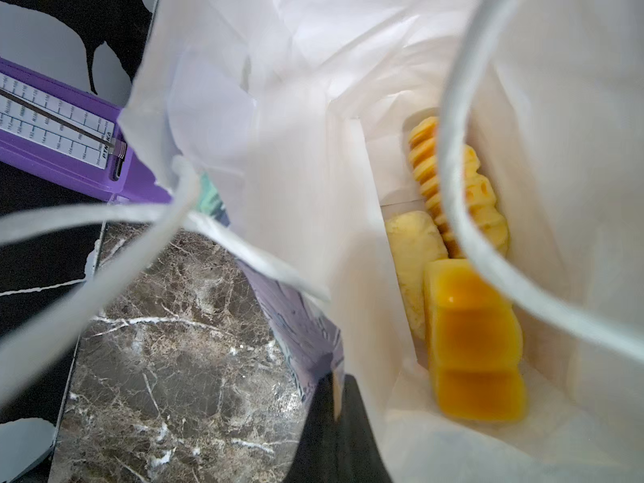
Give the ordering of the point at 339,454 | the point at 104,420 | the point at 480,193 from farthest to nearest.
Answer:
the point at 104,420, the point at 480,193, the point at 339,454

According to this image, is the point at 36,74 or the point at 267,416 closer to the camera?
the point at 36,74

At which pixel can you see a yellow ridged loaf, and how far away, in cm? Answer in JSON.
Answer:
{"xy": [426, 167], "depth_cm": 22.2}

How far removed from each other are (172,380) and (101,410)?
0.301 ft

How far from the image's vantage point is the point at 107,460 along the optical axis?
317 millimetres

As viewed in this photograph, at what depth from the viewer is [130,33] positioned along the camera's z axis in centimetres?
38.6

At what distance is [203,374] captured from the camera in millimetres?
308

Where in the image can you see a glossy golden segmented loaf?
[473,333]

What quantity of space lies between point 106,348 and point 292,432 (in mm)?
234

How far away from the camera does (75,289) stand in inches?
14.81

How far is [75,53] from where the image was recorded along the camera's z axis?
0.327 metres

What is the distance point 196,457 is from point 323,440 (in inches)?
12.64

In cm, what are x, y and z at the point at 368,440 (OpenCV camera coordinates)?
(1.1, 4.6, 6.7)

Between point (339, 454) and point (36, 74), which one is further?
point (36, 74)

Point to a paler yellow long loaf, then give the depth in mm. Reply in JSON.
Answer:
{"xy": [410, 251], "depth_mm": 221}

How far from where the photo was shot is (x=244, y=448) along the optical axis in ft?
0.972

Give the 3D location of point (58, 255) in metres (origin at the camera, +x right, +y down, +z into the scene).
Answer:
(-0.330, 0.016, 0.351)

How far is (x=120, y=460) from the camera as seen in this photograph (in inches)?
12.39

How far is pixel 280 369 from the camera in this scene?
29.7 cm

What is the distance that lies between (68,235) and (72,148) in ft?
0.575
